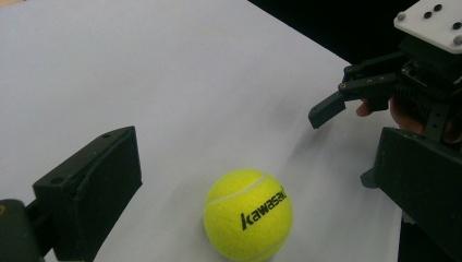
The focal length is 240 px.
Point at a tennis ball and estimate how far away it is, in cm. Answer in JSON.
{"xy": [247, 212], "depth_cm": 14.9}
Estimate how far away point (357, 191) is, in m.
0.265
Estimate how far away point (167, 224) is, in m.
0.192
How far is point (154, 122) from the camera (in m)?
0.241
